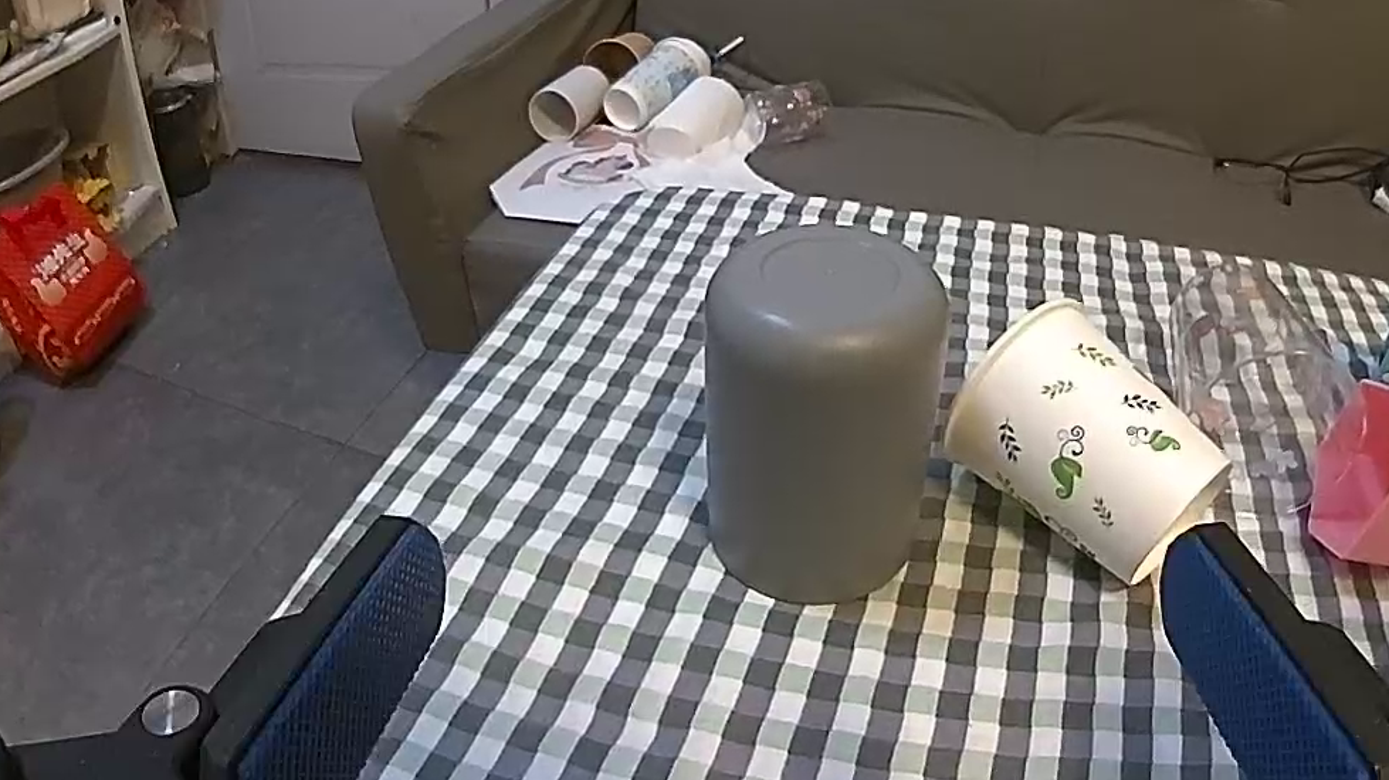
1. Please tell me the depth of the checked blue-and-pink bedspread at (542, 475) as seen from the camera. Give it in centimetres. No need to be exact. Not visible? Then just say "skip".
skip
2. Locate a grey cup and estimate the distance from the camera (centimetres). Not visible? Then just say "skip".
(827, 409), 23 centimeters
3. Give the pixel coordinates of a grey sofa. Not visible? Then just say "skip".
(1047, 19)
